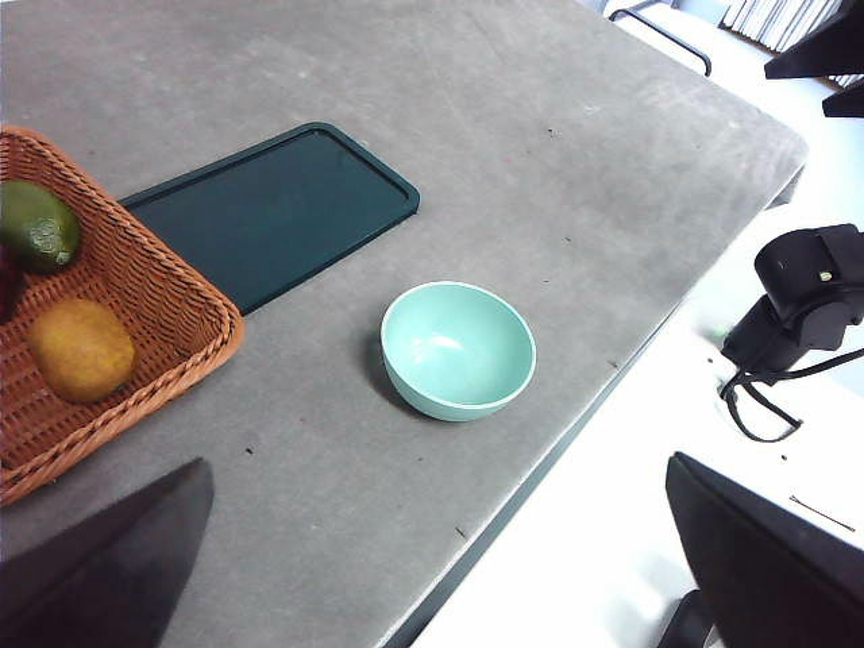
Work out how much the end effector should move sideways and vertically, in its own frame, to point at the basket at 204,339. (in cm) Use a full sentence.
Aligning the claw with the basket at 204,339 in gripper coordinates takes 16.8 centimeters to the left and 9.0 centimeters down.

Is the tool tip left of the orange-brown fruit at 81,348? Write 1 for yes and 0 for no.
0

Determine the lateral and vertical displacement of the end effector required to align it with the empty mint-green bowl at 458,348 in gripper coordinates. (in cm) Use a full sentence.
The alignment correction needed for the empty mint-green bowl at 458,348 in the gripper's frame is 1.2 centimeters to the right and 13.0 centimeters down.

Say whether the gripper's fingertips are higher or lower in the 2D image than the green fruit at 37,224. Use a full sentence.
The gripper's fingertips are lower in the 2D image.

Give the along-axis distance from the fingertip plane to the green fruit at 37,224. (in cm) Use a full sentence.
In the gripper's forward direction, the gap from the tips to the green fruit at 37,224 measures 33.2 centimeters.

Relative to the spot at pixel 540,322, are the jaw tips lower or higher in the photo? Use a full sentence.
In the photo, the jaw tips appear lower than the spot at pixel 540,322.

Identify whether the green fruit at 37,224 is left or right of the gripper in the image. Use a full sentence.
In this image, the green fruit at 37,224 sits on the gripper's left.

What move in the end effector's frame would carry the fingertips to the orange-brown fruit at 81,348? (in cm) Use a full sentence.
The TCP reaches the orange-brown fruit at 81,348 after a tool-frame translation of 23.1 centimeters to the left, 8.1 centimeters down and 25.8 centimeters forward.

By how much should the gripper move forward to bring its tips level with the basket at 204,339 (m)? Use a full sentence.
In the pointing direction, the distance still to close between the jaws and the basket at 204,339 is 0.296 meters.

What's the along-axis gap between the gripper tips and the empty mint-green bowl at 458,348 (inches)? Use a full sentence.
The remaining forward travel before the fingers are even with the empty mint-green bowl at 458,348 is 14.7 inches.

